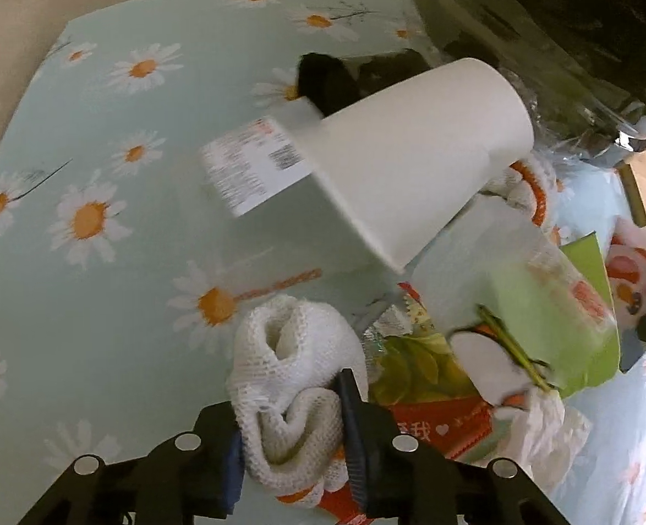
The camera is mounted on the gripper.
The spot at [83, 509] has a depth from the camera of four centimetres.
Taking depth into account, the spot at [339, 410] and the spot at [83, 509] are eight centimetres apart.
Measured from the camera, the spot at [432, 173] is twelve centimetres away.
In this photo, of the spot at [200, 329] and the spot at [460, 121], the one closer to the camera is the spot at [460, 121].
The range from the camera to the spot at [537, 106] is fifteen centimetres.
The vector from the spot at [537, 106] to the spot at [460, 121] has a length of nine centimetres.
The distance from the camera to the spot at [339, 410] is ten centimetres.
